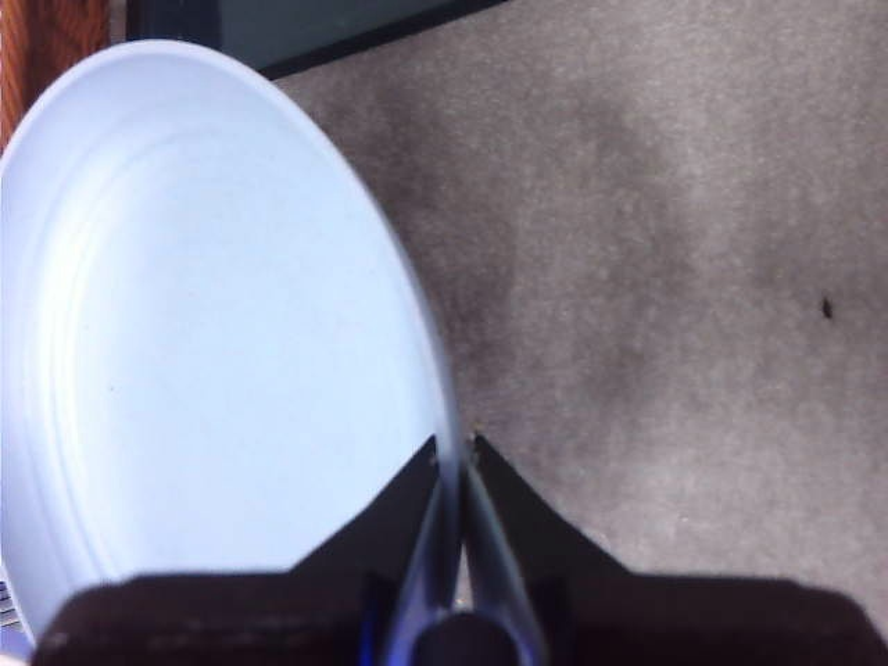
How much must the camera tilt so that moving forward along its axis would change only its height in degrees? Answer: 30°
